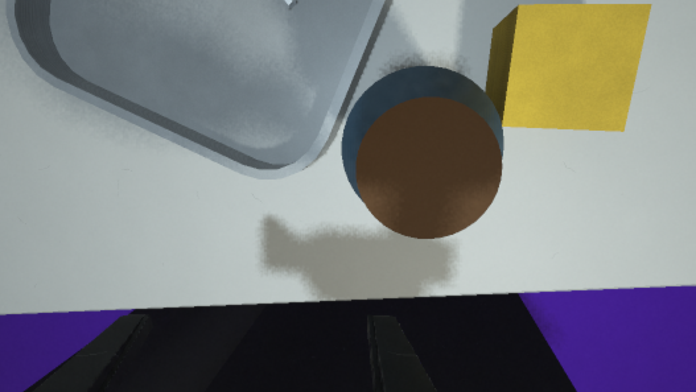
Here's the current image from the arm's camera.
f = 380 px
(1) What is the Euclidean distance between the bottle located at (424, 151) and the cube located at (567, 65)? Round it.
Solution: Approximately 12 cm.
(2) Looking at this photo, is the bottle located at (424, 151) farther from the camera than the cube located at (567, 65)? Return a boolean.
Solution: False
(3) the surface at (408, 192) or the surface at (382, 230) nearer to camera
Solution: The surface at (408, 192).
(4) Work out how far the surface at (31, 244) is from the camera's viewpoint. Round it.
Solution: Approximately 28 cm.
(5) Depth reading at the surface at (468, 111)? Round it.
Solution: Approximately 8 cm.
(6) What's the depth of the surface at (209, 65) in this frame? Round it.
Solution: Approximately 22 cm.
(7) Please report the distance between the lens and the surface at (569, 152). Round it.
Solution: Approximately 21 cm.
